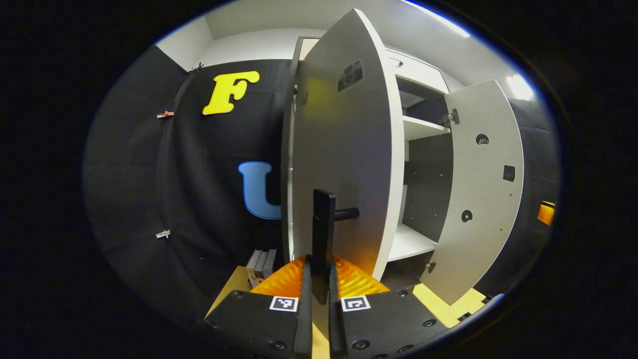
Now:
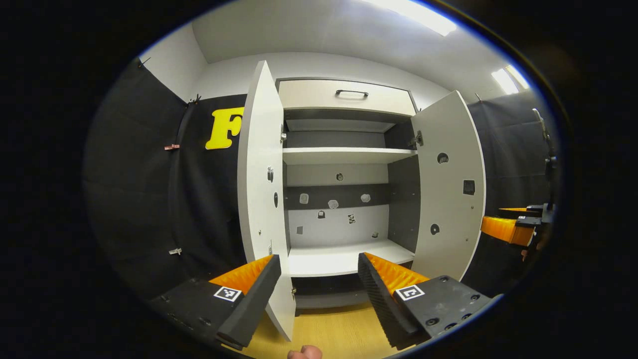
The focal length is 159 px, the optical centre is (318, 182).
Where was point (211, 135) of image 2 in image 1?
[210, 100]
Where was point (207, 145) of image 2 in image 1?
[205, 111]
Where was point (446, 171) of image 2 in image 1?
[486, 153]
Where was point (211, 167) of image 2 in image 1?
[207, 134]
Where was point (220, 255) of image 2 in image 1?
[213, 236]
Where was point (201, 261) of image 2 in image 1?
[192, 245]
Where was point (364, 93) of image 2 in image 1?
[399, 62]
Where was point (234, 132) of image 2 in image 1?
[237, 96]
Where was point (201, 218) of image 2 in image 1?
[193, 194]
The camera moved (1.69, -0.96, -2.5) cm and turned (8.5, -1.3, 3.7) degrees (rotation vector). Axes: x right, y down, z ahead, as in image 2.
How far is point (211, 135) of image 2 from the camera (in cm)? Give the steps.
Match in image 1: (210, 100)
Lens distortion: too large to triangulate
Depth by eye ≈ 18.7 cm
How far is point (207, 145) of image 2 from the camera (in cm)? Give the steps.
Match in image 1: (205, 111)
Lens distortion: too large to triangulate
Depth by eye ≈ 18.5 cm
